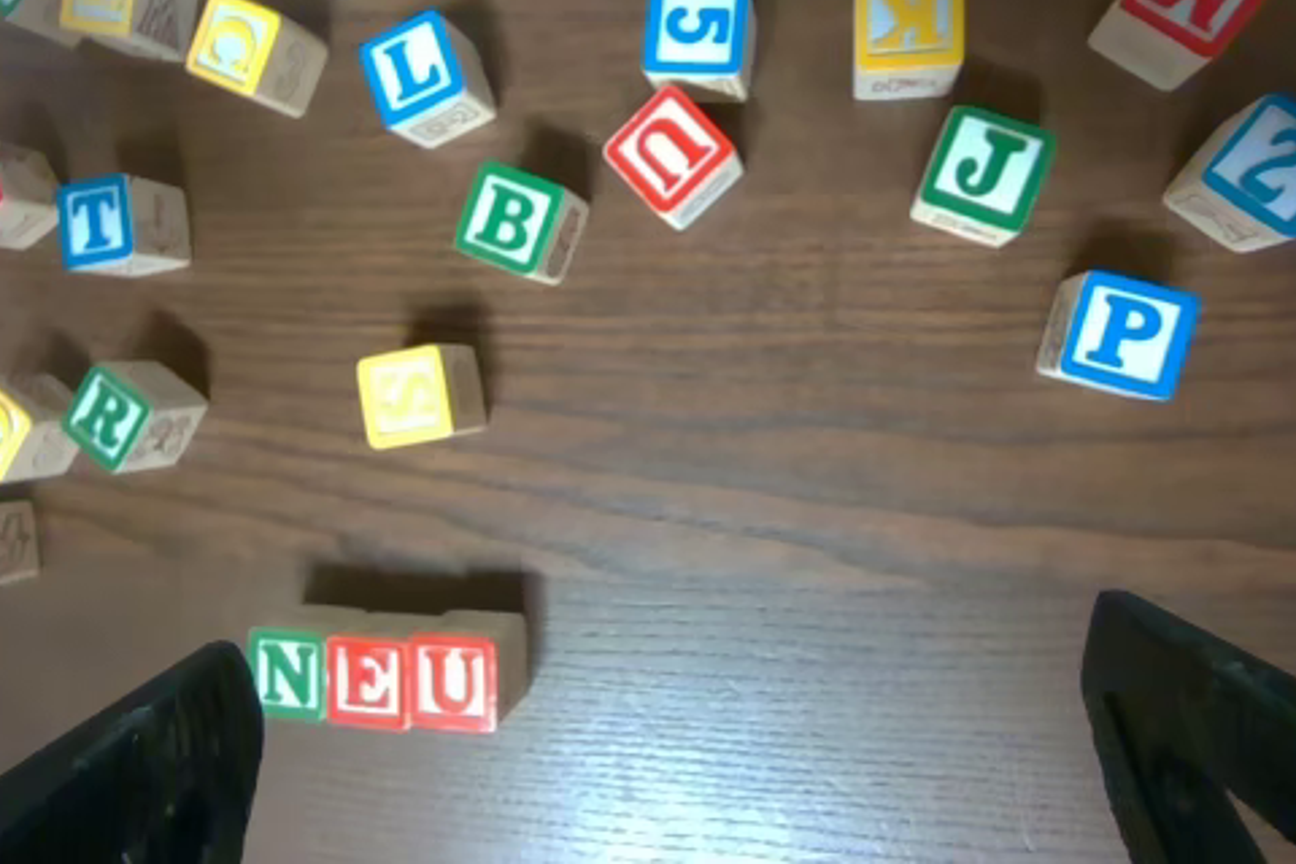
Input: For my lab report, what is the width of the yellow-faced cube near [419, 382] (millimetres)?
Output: roughly 38 millimetres
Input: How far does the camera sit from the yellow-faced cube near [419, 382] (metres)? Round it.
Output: Somewhere near 0.28 metres.
